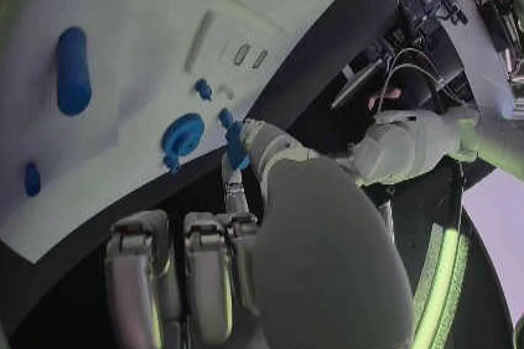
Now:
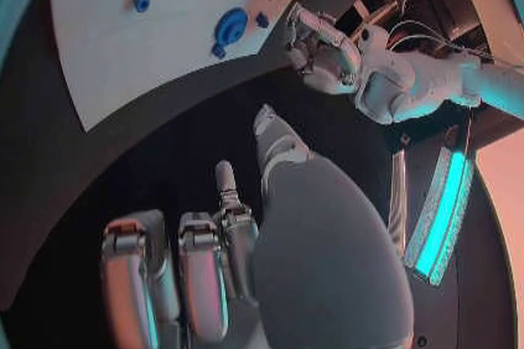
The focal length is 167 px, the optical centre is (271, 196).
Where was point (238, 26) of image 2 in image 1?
[191, 136]
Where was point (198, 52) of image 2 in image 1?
[146, 168]
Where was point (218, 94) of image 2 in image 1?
[187, 187]
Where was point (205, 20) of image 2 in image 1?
[142, 140]
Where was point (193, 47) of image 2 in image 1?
[137, 167]
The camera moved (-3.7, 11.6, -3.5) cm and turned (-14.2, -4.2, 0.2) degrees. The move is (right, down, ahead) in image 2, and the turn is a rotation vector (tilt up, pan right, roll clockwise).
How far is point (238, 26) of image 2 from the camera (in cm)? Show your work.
Match in image 1: (191, 136)
Lens distortion: too large to triangulate
Depth by eye ≈ 21.6 cm
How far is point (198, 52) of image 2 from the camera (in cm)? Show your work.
Match in image 1: (146, 168)
Lens distortion: too large to triangulate
Depth by eye ≈ 22.5 cm
